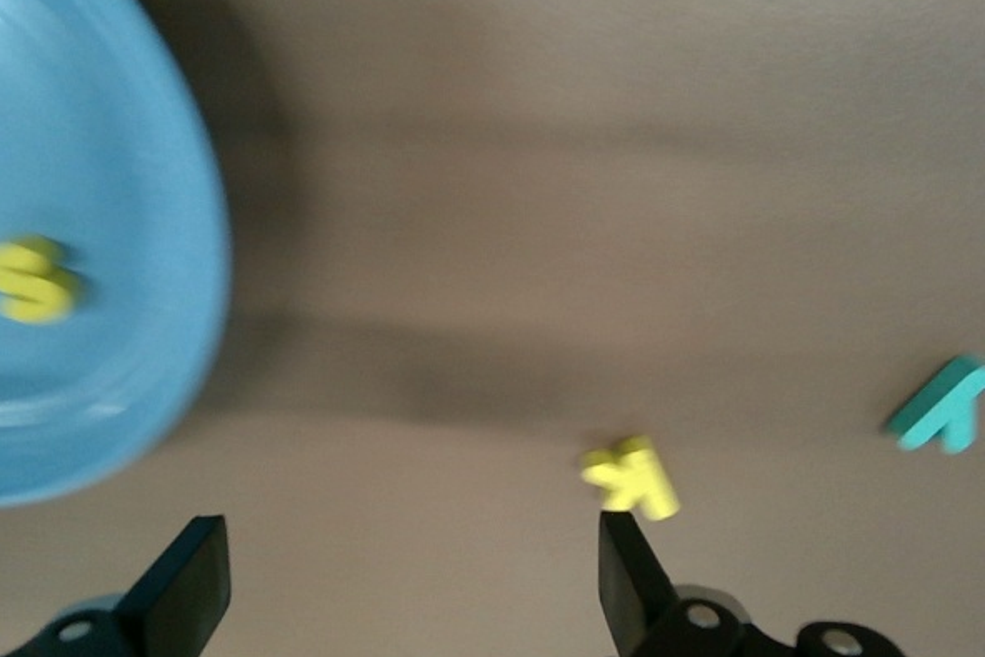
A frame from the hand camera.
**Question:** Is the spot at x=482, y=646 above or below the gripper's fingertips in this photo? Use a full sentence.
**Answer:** The spot at x=482, y=646 appears below the gripper's fingertips in the photo.

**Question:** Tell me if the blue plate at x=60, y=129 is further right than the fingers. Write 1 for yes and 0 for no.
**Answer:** 0

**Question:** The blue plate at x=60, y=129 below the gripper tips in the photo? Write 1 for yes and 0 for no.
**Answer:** 0.

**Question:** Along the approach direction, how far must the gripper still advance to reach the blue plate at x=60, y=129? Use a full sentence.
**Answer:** The remaining forward travel before the fingers are even with the blue plate at x=60, y=129 is 1.6 cm.

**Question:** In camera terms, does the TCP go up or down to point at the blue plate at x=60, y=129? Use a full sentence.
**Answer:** Pointing the TCP at the blue plate at x=60, y=129 means moving it in the image up.

